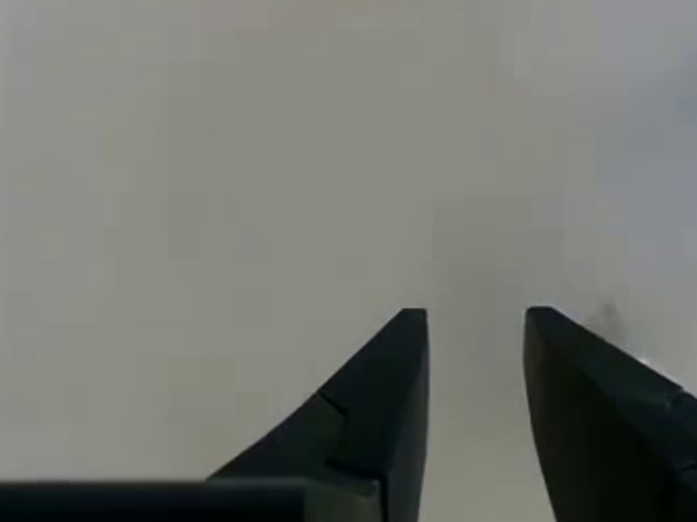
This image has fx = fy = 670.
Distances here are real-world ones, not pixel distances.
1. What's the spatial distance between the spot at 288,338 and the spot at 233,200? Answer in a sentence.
The spot at 288,338 and the spot at 233,200 sit about 4.5 cm from each other.
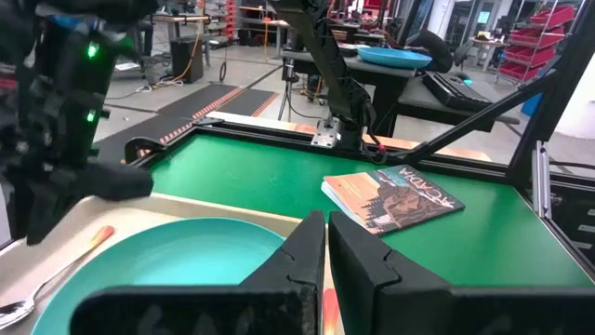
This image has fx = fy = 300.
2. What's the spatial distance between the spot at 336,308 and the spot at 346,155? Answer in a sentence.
The spot at 336,308 and the spot at 346,155 sit about 40.1 cm from each other.
